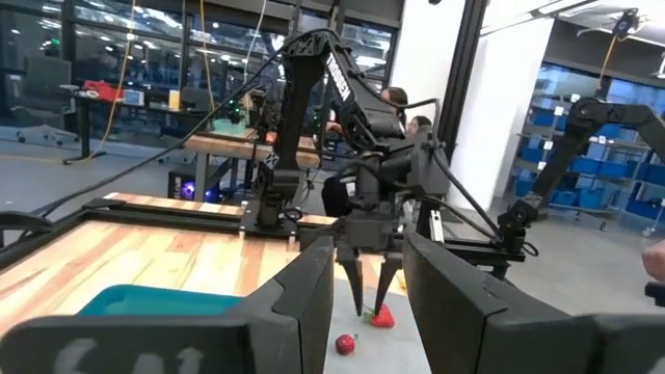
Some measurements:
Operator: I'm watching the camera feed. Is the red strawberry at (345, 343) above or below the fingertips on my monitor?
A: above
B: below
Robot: B
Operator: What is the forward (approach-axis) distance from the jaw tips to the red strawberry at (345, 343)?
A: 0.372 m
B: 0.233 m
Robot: B
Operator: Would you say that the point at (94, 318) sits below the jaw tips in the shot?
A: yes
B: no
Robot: A
